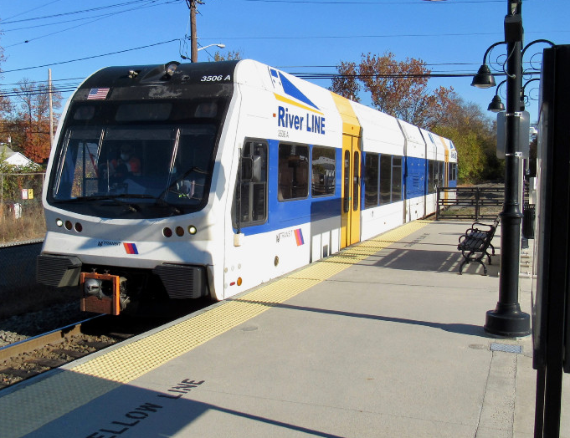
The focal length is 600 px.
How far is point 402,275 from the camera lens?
1037cm

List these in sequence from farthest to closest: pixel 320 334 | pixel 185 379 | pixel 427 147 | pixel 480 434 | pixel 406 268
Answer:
1. pixel 427 147
2. pixel 406 268
3. pixel 320 334
4. pixel 185 379
5. pixel 480 434

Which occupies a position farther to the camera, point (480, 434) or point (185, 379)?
point (185, 379)

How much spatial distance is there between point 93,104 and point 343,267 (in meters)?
5.34

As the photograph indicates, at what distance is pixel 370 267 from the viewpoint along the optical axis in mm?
11161

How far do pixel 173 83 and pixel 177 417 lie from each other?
453 centimetres

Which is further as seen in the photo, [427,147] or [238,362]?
[427,147]

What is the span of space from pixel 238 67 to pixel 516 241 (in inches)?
157

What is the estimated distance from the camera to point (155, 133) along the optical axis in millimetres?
7315

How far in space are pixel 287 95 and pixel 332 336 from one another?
13.4ft

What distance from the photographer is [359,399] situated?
483 cm

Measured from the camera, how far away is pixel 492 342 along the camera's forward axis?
6.42m

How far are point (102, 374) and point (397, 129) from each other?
14.1 meters

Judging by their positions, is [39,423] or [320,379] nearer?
[39,423]

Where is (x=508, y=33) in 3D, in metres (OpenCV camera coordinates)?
(2.45, -2.04, 6.43)

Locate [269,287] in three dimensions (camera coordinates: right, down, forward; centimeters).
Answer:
(-23, 105, 911)

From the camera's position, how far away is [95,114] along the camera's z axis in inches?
304

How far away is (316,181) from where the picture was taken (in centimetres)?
1055

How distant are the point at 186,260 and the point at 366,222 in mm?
8411

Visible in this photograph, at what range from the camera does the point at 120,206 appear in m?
7.18

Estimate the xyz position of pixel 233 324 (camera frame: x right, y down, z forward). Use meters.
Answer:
(-0.61, 1.24, 7.07)

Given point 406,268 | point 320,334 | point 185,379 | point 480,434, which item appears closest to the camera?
point 480,434

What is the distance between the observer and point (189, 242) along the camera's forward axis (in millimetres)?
6835
